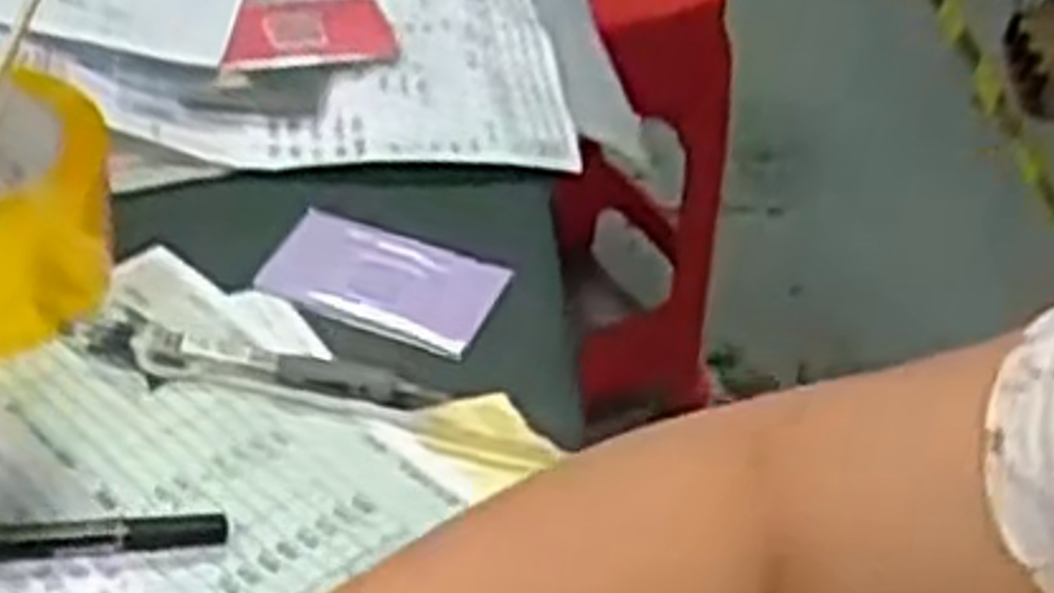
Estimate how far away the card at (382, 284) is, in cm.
61.0
